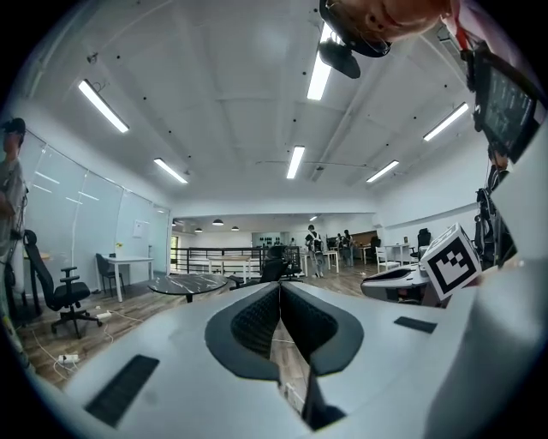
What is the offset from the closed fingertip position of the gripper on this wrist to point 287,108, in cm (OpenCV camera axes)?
(20.4, -223.1, 196.8)

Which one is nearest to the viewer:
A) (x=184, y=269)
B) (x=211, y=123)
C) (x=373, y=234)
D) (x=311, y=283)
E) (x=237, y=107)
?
(x=237, y=107)

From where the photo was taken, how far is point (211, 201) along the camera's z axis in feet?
13.642

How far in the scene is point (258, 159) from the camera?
143.12 inches

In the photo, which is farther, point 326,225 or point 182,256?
point 326,225

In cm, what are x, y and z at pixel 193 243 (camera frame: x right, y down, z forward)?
(-323.9, 95.4, 456.0)

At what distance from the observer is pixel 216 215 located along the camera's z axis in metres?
4.149

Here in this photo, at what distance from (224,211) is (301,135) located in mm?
3201

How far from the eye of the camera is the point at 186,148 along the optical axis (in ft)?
9.431

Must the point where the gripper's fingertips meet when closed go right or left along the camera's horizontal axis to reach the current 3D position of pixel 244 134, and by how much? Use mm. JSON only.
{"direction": "left", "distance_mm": 767}

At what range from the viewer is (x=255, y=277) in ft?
12.294

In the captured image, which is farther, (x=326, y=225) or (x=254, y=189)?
(x=326, y=225)

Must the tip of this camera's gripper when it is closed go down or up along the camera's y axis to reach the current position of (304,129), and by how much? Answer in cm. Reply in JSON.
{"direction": "up", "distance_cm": 211.7}

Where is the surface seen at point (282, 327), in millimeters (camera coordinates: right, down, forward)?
(81, 1331, 1322)

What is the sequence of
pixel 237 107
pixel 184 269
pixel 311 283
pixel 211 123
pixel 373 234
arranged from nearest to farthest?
1. pixel 237 107
2. pixel 211 123
3. pixel 311 283
4. pixel 184 269
5. pixel 373 234

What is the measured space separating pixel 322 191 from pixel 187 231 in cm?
546.2

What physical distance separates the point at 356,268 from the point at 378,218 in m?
2.226

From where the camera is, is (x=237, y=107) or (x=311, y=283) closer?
(x=237, y=107)

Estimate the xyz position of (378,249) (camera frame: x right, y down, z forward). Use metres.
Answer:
(2.411, 0.699, 2.585)

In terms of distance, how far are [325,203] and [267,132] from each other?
2983 millimetres

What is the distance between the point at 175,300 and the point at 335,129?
4849 millimetres

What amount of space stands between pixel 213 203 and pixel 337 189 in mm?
4494

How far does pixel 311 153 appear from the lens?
3.335m

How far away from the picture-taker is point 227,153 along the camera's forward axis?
10.950 ft

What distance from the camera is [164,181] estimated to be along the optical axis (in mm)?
3416

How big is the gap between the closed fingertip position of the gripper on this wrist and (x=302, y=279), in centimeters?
383.3

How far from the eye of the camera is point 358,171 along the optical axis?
12.803 ft
